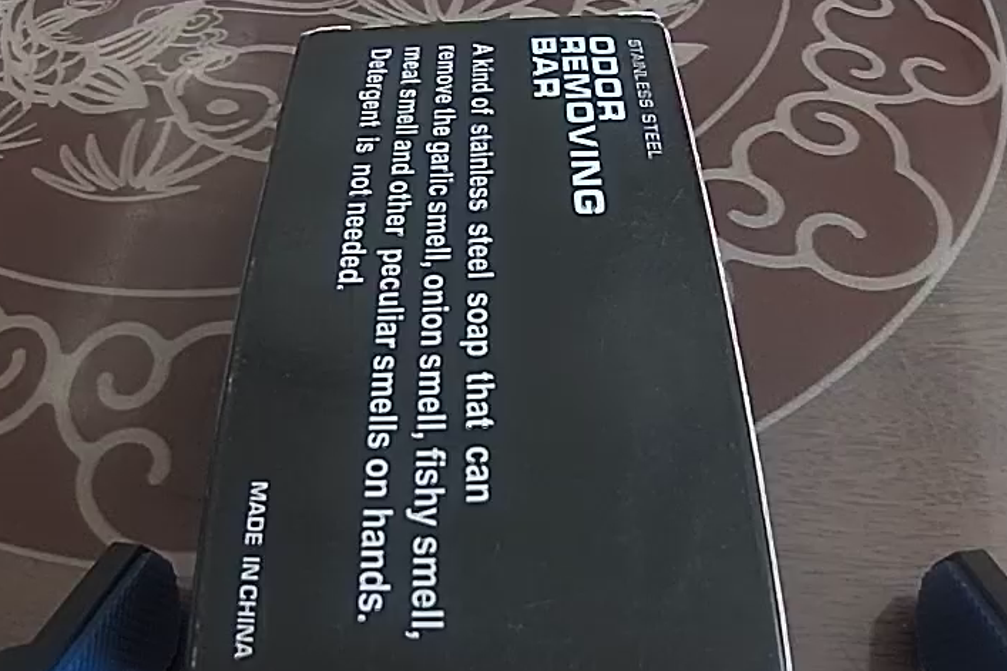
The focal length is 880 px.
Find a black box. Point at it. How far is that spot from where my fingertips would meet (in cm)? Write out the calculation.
Where the fingertips would meet: pixel (548, 541), depth ≈ 12.9 cm
Black box: pixel (483, 517), depth ≈ 8.6 cm
Forward = object depth − fingertip depth = 8.6 − 12.9 = -4.3 cm
Right of the fingertips ≈ -0.7 cm
Down from the fingertips ≈ -1.5 cm
Distance = √(forward² + right² + down²) = √((-4.3)² + (-0.7)² + (-1.5)²) = 4.6 cm
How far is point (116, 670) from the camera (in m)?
0.090
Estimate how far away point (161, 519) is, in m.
0.120
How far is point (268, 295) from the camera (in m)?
0.104
